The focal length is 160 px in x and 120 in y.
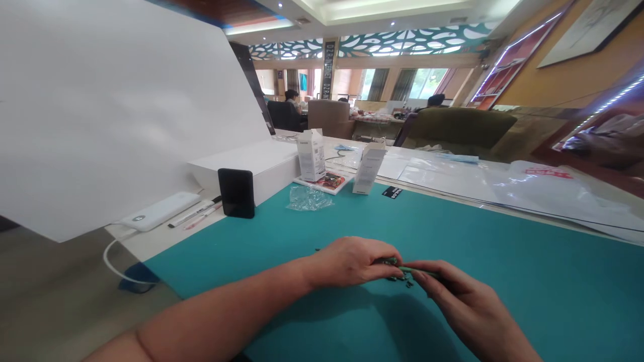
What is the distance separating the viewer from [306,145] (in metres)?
0.494

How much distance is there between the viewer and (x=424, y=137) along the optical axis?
162.1 centimetres

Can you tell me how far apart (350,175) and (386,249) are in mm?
478

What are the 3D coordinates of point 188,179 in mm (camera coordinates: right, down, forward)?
(-429, -11, 510)

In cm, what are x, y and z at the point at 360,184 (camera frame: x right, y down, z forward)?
(12.8, 1.0, 50.8)

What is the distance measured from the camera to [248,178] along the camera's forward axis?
37.3cm

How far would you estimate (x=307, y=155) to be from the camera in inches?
20.03

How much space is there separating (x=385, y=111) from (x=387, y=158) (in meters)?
3.471

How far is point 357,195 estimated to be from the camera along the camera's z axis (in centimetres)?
53.7

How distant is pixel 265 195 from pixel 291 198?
12.6 cm

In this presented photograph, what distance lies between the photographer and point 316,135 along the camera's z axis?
501 millimetres

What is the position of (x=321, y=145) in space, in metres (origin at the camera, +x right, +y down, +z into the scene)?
(0.001, -0.162, 0.529)

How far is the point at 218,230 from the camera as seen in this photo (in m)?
0.377

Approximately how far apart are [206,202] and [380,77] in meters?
7.595

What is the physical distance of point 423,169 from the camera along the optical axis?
0.788 meters

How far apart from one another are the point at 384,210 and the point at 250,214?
0.381 m

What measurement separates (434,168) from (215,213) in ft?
3.195

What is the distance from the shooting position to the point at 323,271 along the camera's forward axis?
0.624 ft
